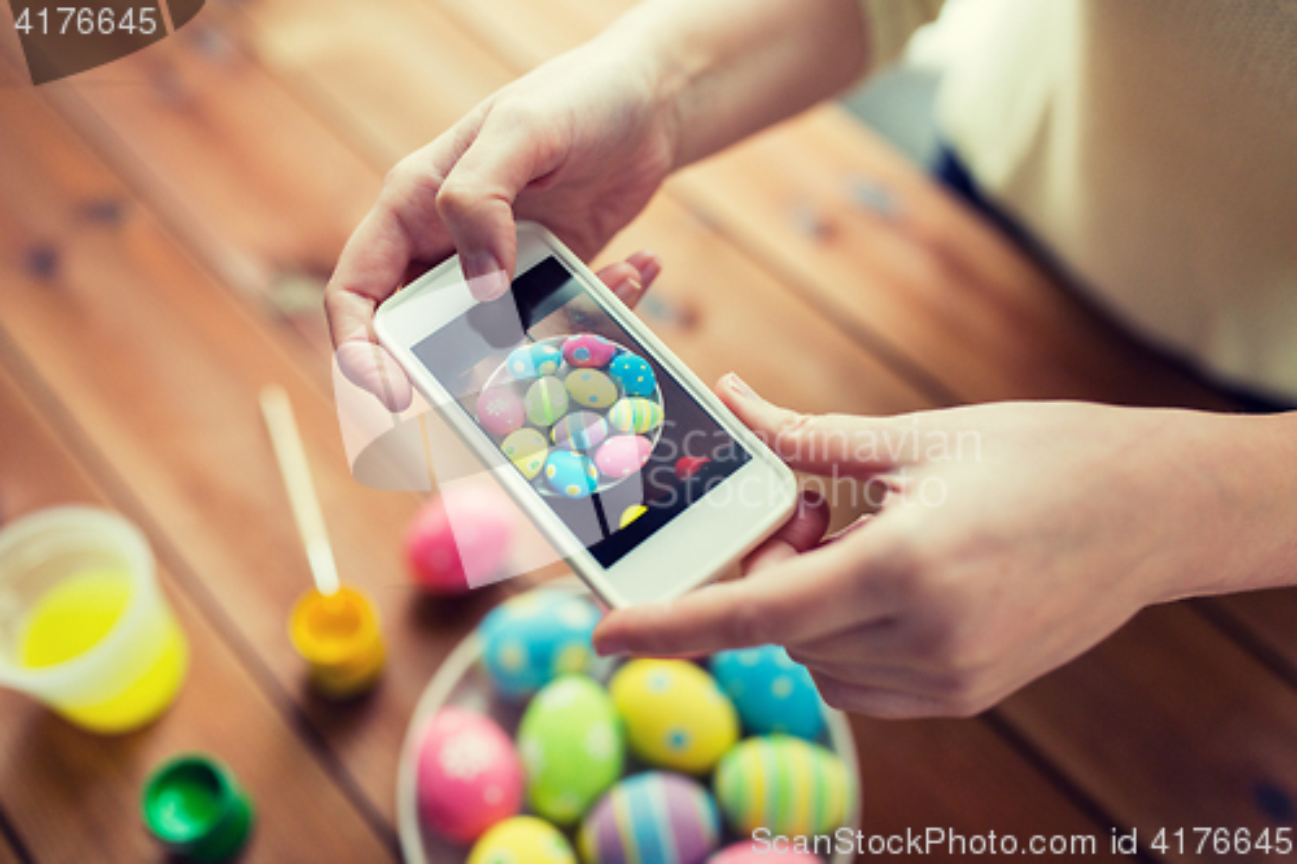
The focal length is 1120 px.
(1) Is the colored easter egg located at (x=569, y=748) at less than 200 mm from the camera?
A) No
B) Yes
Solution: A
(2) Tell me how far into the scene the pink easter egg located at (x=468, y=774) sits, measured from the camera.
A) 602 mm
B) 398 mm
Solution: B
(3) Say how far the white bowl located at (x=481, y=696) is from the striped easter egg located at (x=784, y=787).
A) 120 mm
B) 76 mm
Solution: A
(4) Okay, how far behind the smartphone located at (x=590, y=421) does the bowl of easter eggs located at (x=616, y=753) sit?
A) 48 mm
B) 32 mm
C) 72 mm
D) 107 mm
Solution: C
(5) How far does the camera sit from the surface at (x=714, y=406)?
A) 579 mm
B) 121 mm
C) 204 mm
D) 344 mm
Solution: D
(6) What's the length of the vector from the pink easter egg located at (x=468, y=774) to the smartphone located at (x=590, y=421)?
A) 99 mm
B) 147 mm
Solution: B
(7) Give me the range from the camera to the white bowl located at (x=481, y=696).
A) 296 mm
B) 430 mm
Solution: B
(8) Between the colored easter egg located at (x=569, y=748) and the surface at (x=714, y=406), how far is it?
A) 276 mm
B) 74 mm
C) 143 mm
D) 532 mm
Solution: C
